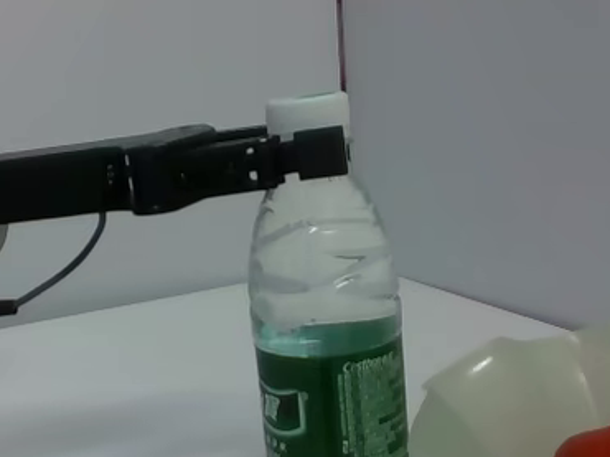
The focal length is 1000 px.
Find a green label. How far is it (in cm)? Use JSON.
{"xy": [335, 411], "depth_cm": 37.4}
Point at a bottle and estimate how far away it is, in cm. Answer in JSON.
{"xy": [325, 287], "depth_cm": 37.0}
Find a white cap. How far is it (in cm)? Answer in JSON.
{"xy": [295, 114], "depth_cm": 36.1}
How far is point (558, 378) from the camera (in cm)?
46.3
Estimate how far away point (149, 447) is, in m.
0.514
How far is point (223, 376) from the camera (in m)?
0.615
